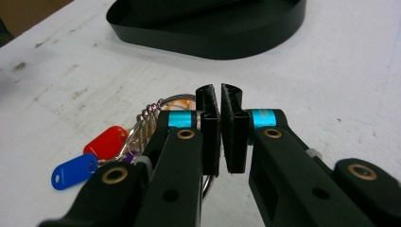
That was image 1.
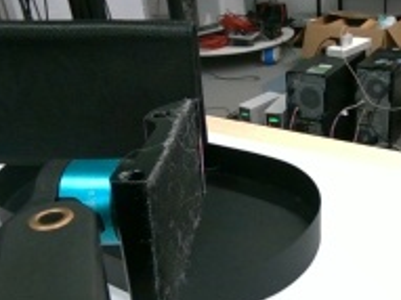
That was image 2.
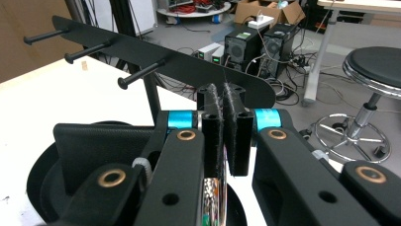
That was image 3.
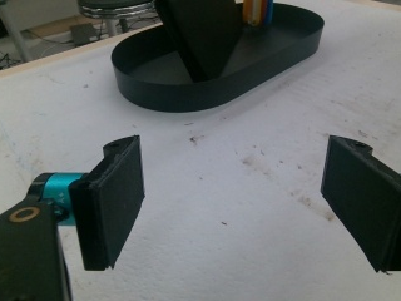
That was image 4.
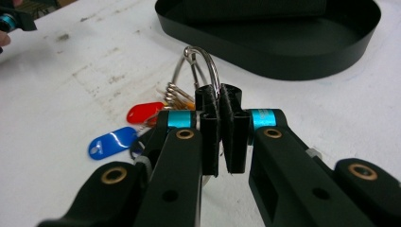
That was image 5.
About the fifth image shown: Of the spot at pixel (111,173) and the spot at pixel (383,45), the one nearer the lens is the spot at pixel (111,173).
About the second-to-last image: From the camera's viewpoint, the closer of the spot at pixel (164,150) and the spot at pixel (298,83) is the spot at pixel (164,150).
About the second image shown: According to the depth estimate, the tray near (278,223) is 348 millimetres from the camera.
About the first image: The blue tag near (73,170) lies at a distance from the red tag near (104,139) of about 35 millimetres.
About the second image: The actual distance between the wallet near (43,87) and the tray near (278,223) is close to 188 millimetres.
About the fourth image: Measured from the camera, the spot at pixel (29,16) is 1512 millimetres away.
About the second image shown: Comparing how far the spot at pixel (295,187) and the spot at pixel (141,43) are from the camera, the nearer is the spot at pixel (141,43).
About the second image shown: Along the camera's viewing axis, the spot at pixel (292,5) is 3457 millimetres out.
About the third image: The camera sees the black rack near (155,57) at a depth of 170 millimetres.
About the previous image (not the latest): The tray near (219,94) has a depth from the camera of 261 millimetres.
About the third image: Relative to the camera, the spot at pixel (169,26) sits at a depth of 2636 millimetres.
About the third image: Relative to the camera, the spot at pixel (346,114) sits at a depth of 1344 millimetres.
